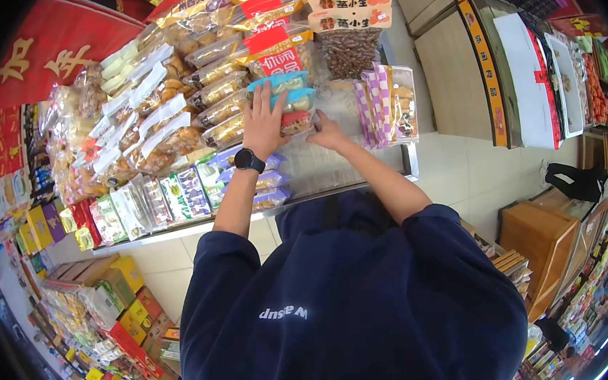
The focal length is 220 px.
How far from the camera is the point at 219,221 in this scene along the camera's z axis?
15.64 inches

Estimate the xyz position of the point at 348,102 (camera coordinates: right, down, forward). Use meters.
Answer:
(0.131, -0.258, 0.610)

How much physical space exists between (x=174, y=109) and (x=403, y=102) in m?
0.58

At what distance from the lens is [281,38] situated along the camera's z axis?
1.274 ft

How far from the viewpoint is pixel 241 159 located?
42.9cm

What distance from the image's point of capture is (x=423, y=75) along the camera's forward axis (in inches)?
46.68

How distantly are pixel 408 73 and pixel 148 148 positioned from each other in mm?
680

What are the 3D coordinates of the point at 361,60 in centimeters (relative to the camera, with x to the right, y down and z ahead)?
(15.1, -35.1, 51.0)

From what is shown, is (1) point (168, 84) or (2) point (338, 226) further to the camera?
(1) point (168, 84)

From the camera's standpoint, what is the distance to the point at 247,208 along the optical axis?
429 mm

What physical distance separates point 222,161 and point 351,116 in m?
0.39

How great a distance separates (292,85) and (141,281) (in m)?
2.49

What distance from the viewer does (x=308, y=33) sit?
389mm

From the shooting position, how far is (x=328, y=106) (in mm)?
615

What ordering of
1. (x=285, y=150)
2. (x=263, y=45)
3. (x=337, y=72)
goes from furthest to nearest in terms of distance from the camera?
(x=285, y=150) > (x=337, y=72) > (x=263, y=45)

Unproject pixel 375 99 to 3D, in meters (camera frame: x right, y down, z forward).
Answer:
(0.170, -0.220, 0.482)

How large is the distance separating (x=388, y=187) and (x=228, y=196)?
0.31 meters

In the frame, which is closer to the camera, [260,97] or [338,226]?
[338,226]

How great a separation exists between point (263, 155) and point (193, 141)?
26.9 cm

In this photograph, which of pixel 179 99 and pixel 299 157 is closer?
pixel 179 99

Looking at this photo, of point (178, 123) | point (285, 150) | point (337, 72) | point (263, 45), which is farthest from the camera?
point (285, 150)

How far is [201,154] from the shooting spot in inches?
26.11

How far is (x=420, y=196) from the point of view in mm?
371
